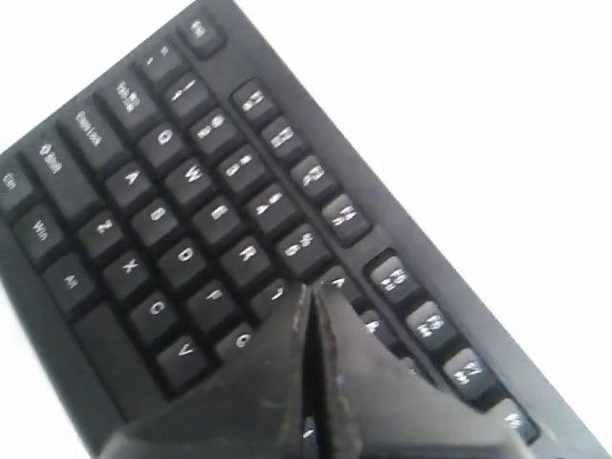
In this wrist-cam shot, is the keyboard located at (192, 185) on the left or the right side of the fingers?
Left, as far as I can tell.
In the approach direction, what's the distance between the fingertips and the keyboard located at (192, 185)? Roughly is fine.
It's 0.07 meters.
